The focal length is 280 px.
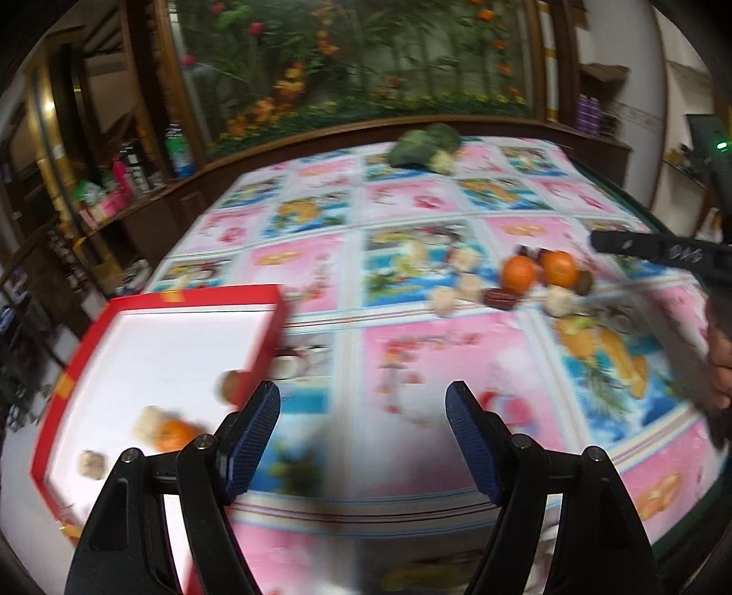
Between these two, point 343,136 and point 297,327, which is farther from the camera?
point 343,136

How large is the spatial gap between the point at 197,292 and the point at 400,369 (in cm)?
19.7

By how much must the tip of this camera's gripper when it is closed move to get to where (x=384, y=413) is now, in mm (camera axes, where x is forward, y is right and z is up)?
(32, 13, -27)

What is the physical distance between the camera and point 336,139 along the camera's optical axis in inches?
42.82

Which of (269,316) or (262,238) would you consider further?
(262,238)

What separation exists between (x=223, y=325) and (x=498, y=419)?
225mm

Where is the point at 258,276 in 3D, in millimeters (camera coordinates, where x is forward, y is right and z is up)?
(289, -113, 37)

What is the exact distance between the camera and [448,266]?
0.251m

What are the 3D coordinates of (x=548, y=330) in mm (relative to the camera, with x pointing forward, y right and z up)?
(181, 141, -15)

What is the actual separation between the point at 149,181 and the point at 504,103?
6.454 feet

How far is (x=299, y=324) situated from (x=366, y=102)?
1.279 meters

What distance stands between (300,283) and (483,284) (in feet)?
0.544

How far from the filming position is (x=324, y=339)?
0.213 metres

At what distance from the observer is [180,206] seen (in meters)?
1.163

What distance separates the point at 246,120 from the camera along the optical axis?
1.052m

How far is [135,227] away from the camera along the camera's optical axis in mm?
1162

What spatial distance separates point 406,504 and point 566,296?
0.591 feet

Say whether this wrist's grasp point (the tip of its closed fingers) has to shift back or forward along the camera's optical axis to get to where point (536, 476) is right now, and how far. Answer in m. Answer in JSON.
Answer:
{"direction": "back", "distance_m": 0.077}

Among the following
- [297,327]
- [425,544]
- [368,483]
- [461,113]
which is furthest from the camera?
[461,113]

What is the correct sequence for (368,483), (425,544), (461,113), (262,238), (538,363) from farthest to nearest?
(461,113) > (262,238) > (538,363) > (368,483) > (425,544)

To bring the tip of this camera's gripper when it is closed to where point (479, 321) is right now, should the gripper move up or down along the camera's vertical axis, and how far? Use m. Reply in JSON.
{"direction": "up", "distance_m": 0.026}

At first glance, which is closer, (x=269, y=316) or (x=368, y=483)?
(x=368, y=483)

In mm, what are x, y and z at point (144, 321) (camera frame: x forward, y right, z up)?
(251, -249, -13)

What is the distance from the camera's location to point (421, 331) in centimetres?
20.3

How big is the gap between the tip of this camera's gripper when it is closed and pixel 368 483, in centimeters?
5.8

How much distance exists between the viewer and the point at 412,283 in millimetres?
242

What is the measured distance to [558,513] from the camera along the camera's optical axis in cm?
9.2
